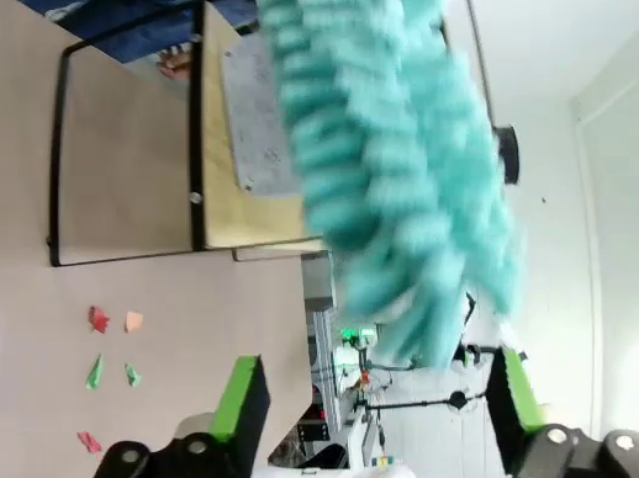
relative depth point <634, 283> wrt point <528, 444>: 2365mm
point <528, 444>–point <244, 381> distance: 78mm
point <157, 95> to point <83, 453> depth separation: 196mm
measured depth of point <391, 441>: 3464mm
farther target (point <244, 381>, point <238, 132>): point <238, 132>
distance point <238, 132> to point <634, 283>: 3043mm
